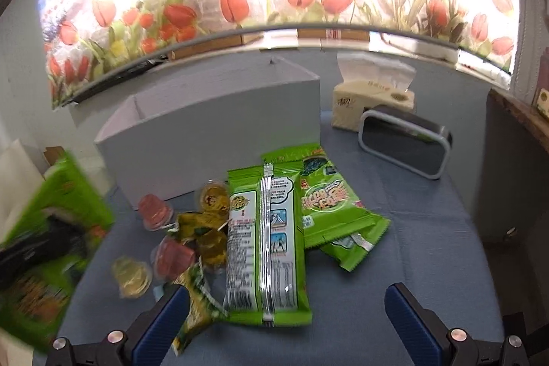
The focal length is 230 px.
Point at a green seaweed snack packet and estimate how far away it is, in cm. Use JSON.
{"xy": [265, 267], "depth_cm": 19.3}
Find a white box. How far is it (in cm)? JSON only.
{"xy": [178, 134], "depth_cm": 24.0}
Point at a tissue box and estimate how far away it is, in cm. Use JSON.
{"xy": [356, 97], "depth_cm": 32.8}
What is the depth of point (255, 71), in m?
0.382
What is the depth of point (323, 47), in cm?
41.9
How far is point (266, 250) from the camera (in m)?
0.198
